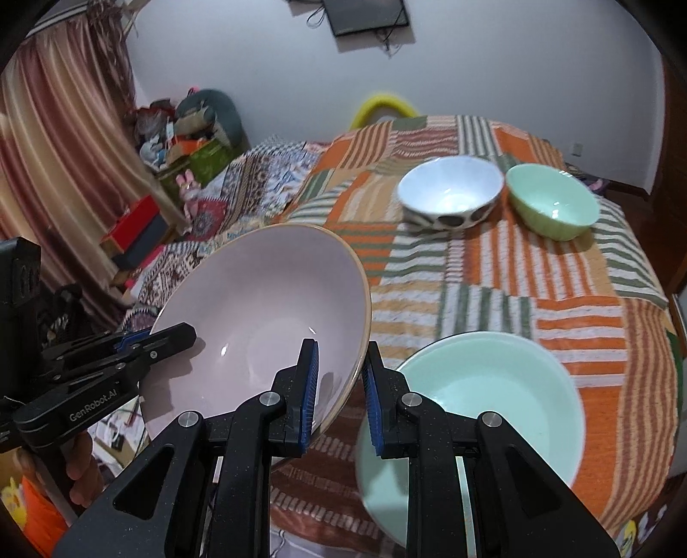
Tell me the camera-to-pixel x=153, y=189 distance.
133.3 cm
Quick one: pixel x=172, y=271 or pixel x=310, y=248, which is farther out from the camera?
Pixel x=172, y=271
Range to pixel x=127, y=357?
11.5 cm
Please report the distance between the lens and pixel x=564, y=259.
23.0 cm
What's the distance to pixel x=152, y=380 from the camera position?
13.8 cm
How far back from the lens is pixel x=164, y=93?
127.3 cm
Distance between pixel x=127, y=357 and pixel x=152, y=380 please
3.1 cm
